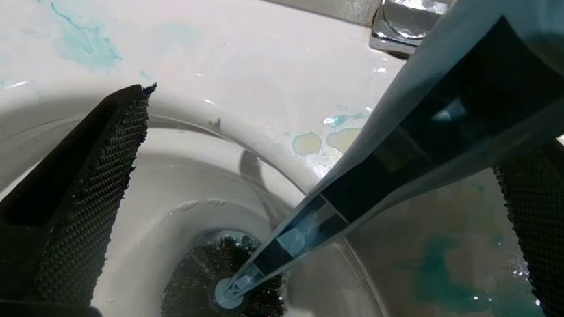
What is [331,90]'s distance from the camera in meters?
0.16

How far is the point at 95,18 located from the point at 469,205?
166 millimetres

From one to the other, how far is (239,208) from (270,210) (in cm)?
4.3

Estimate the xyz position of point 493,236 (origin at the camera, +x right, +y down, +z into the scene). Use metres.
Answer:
(0.071, 0.026, 0.149)

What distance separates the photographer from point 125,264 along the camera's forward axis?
33.0 centimetres

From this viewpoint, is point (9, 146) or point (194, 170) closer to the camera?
point (9, 146)

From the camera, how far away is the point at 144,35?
0.18 m

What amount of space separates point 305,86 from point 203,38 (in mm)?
46

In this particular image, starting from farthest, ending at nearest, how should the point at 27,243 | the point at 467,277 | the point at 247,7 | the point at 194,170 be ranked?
the point at 194,170, the point at 247,7, the point at 467,277, the point at 27,243

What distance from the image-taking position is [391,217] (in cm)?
15.5

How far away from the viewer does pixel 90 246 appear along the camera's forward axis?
0.09 m

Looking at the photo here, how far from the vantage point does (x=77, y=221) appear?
0.273ft

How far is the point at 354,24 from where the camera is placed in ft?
0.54

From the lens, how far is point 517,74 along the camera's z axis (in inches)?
2.40

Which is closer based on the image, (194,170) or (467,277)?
(467,277)

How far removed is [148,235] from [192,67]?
195mm

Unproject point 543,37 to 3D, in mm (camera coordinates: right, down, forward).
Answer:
(34, -16, 56)

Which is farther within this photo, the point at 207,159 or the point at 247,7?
the point at 207,159

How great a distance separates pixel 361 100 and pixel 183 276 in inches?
9.01

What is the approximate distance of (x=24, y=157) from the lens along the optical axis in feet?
0.77

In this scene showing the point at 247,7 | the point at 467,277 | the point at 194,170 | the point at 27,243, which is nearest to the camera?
the point at 27,243

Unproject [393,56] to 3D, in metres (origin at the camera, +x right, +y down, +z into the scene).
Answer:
(0.042, -0.038, 0.162)
